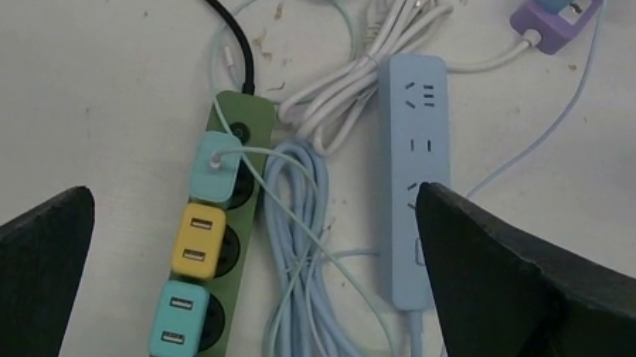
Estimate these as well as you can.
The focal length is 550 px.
Input: If I drag the green power strip at pixel (x=251, y=115) straight toward the blue power strip at pixel (x=411, y=80), which way does it move in the image, right or left?
A. right
B. left
Output: A
Input: To separate the blue power strip at pixel (x=411, y=80) from the green power strip at pixel (x=251, y=115) by inserting the gripper between them, on which side of the blue power strip at pixel (x=411, y=80) does it enter in the image, left or right?
A. left
B. right
Output: A
